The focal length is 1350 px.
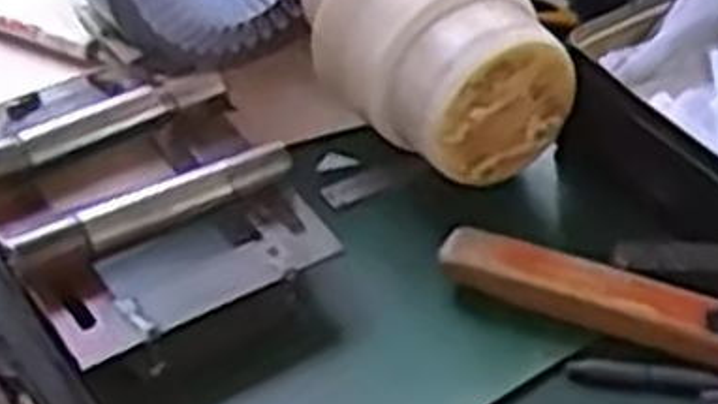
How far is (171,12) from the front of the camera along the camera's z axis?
2.579 feet

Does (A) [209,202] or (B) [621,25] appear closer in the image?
(A) [209,202]

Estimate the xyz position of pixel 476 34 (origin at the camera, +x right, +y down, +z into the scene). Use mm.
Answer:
(58, -83, 671)

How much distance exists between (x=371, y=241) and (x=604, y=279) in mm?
126

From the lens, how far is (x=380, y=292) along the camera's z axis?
2.203 feet

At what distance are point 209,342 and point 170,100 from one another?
14.8 cm

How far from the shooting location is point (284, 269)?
659 mm

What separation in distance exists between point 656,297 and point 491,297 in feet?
0.26

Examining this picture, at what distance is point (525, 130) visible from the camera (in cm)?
70.5

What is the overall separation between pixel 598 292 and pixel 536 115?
109 mm

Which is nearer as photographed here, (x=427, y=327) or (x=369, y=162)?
(x=427, y=327)

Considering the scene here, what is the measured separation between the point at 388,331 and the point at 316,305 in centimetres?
3.6

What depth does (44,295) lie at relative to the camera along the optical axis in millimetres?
638

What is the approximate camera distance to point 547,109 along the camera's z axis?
2.303 ft

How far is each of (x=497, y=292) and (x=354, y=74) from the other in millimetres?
137

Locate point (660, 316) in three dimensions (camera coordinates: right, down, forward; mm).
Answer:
(143, 55, 634)

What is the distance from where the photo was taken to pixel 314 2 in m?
0.74

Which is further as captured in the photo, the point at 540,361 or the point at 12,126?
the point at 12,126

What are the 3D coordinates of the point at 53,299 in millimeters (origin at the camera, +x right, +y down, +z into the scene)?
(-136, 44, 640)

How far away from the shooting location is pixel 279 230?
2.221 feet

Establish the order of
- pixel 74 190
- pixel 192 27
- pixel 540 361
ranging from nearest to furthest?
pixel 540 361 → pixel 74 190 → pixel 192 27

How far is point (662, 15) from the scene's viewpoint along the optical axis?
2.501 feet

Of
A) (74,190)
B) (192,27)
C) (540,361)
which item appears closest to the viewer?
(540,361)
